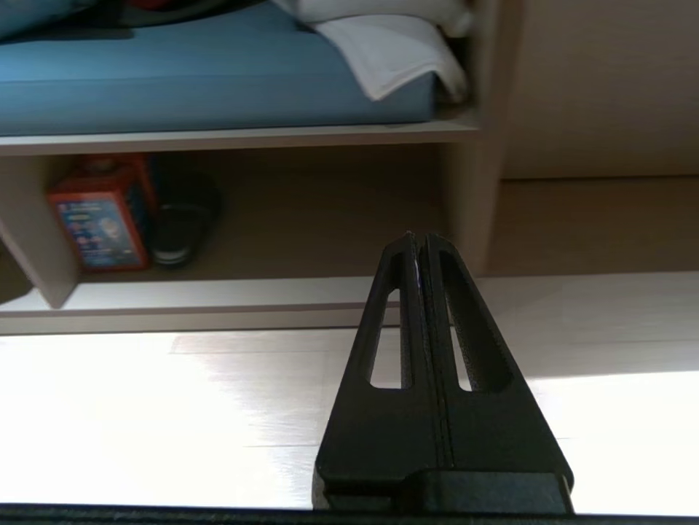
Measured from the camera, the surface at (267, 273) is 0.999 m away.
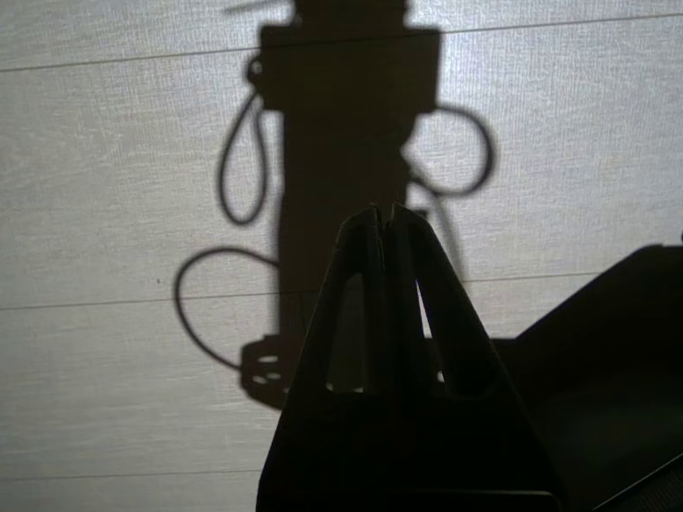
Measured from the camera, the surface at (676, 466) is 0.308 m away.
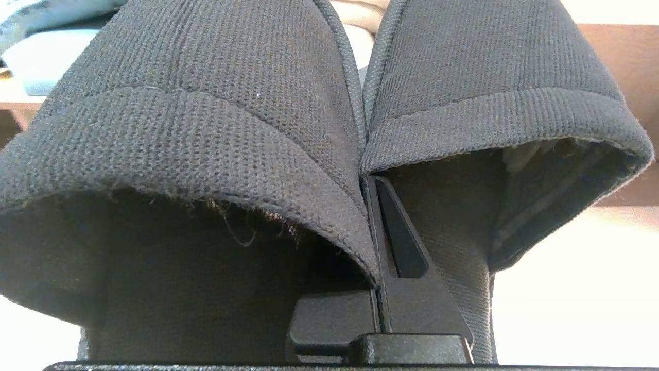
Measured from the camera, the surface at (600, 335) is 0.754 m away.
